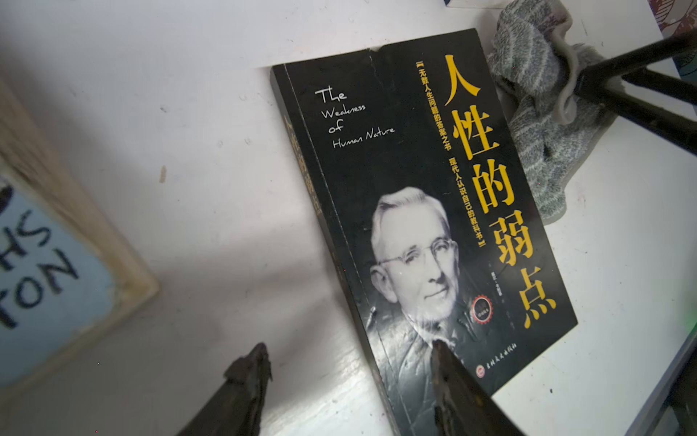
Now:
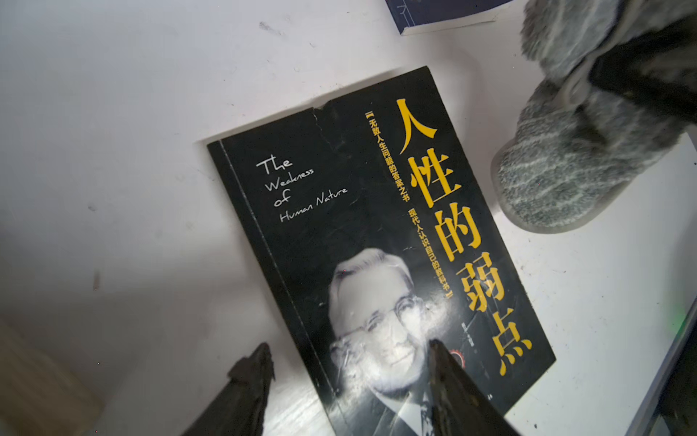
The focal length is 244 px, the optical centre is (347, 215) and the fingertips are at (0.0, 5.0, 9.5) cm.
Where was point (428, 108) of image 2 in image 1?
[474, 67]
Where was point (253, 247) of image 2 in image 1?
[307, 166]
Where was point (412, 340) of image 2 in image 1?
[445, 279]
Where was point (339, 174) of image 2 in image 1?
[388, 114]
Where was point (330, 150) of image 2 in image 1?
[382, 91]
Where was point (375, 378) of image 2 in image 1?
[410, 307]
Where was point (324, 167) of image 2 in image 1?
[375, 105]
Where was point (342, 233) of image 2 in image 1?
[387, 169]
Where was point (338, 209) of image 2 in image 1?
[385, 146]
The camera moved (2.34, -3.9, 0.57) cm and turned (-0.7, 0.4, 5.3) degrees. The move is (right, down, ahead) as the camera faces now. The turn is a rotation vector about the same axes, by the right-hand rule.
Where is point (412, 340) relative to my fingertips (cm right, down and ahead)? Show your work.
Match in image 1: (445, 279)
Lens distortion: small
Corrected for the turn = (445, 279) rotated by (0.7, -0.4, -5.3) degrees = (448, 266)
Disparity in y = 266 - 340 = -74 px
Pixels from centre = 266 - 215 = 51 px
Depth = (focal length × move down - pixels from centre × move ahead) / disparity = (244 × (-3.9) - 51 × 0.57) / (-74) = (-951.6 - 29.07) / (-74) = -980.67 / (-74) = 13.3 cm
Right of the camera ≈ 3.6 cm
Down from the camera ≈ 6.4 cm
Offset = (right, down, depth) - fingertips = (3.6, 6.4, 13.3) - (0.0, 5.0, 9.5) = (3.6, 1.4, 3.8) cm
Would the fingertips close on that exact spot? no
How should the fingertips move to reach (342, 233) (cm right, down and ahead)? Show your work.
Match in image 1: (387, 169)
Lens distortion: small
Corrected for the turn = (387, 169) rotated by (0.7, -0.4, -5.3) degrees = (381, 163)
Disparity in y = 163 - 233 = -70 px
Pixels from centre = 163 - 215 = -52 px
Depth = (focal length × move down - pixels from centre × move ahead) / disparity = (244 × (-3.9) - (-52) × 0.57) / (-70) = (-951.6 - (-29.64)) / (-70) = -921.96 / (-70) = 13.2 cm
Right of the camera = (x - centre x) × depth / focal length = (342 - 347) × 13.2 / 244 = -0.3 cm
Down from the camera = (y - centre y) × depth / focal length = (233 - 215) × 13.2 / 244 = 1.0 cm
Offset = (right, down, depth) - fingertips = (-0.3, 1.0, 13.2) - (0.0, 5.0, 9.5) = (-0.3, -4.0, 3.7) cm
Would the fingertips close on that exact spot? no
